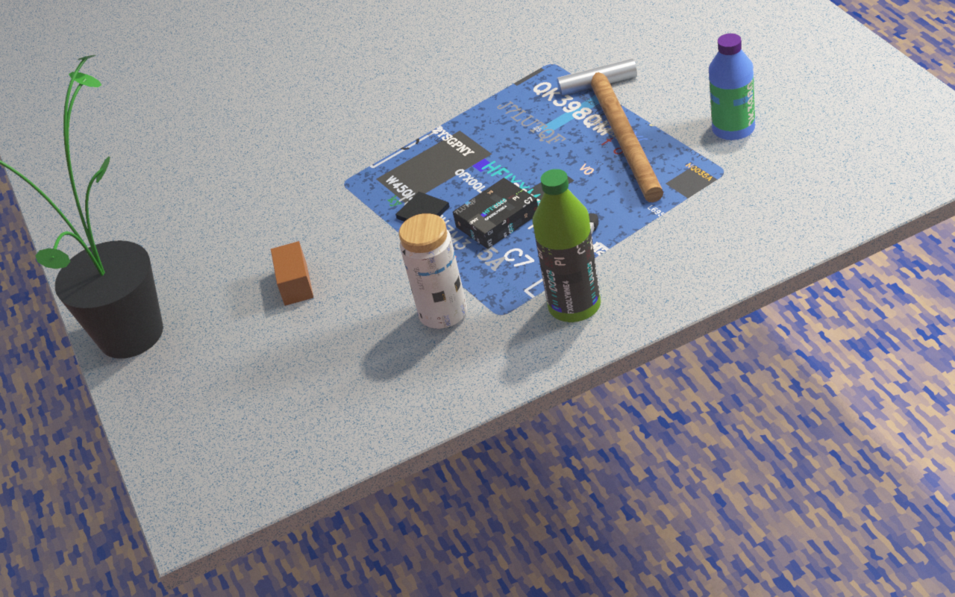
By my estimate, the bottle located at (731,89) is 6.0ft from the camera.
Along the camera's viewing axis, the surface at (271,428) is 5.4ft out.
Seen from the camera, the tile located at (422,207) lies at a depth of 6.2ft.
